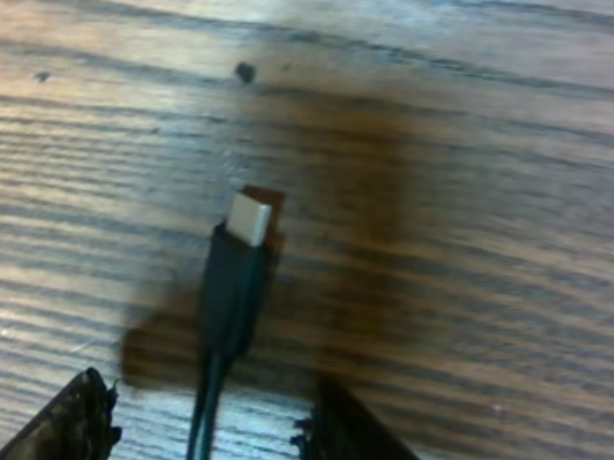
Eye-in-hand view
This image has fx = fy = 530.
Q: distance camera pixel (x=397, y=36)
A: 0.087 m
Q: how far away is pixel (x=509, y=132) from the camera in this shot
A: 0.090 m
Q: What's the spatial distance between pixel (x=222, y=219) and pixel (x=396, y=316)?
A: 0.035 m
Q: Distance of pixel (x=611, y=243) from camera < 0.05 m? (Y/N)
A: N
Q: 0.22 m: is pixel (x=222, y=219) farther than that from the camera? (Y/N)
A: N
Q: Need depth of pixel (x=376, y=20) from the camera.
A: 0.087 m
